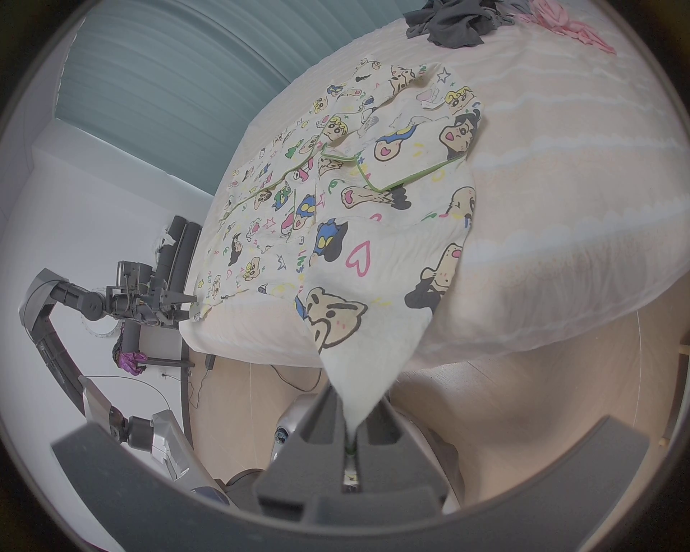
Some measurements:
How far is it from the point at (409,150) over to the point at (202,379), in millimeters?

about 2048 mm

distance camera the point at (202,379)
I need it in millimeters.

about 1285 mm

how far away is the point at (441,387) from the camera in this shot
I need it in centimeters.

about 43.5 cm

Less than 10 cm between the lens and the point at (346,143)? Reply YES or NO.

NO

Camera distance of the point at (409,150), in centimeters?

about 13.5 cm

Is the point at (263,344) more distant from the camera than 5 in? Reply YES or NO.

YES

